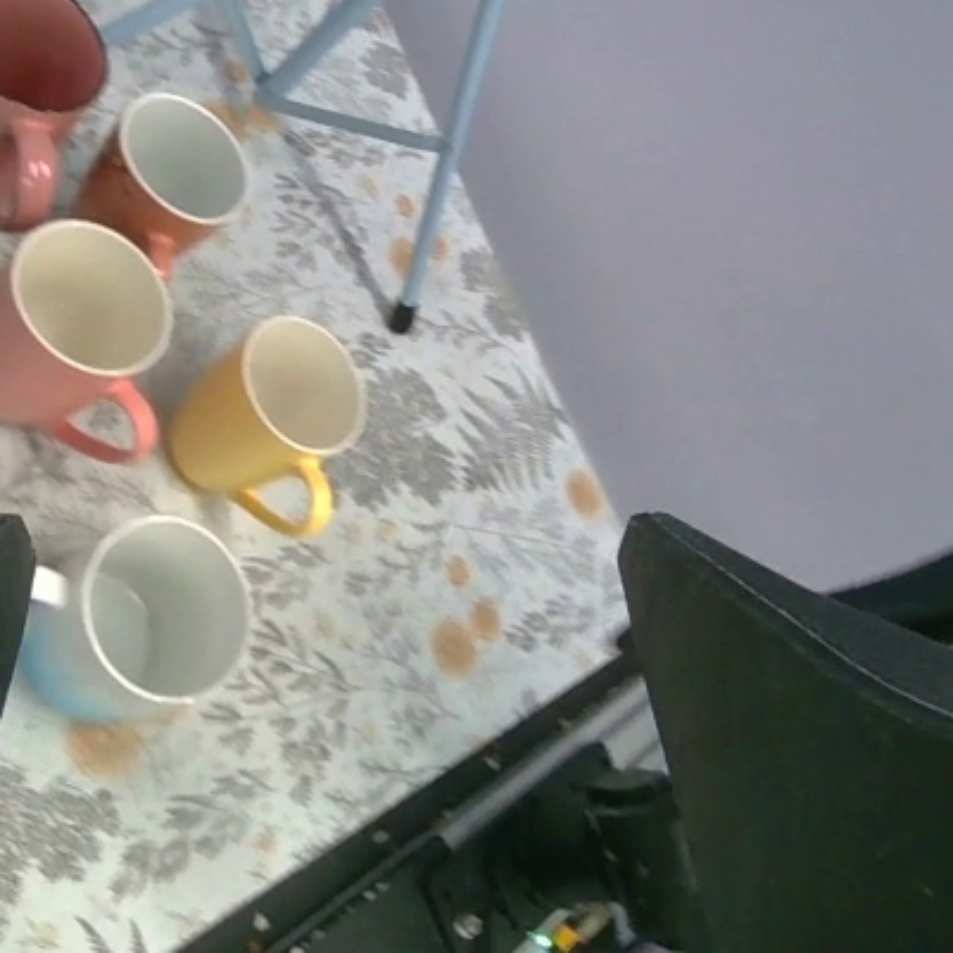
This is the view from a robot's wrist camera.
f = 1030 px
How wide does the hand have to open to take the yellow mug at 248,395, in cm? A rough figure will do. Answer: 8 centimeters.
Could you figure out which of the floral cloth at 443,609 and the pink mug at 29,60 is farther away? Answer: The floral cloth.
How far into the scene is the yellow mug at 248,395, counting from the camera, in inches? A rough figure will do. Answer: 21 inches.
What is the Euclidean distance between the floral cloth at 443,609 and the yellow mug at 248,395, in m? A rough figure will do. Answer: 0.25 meters.
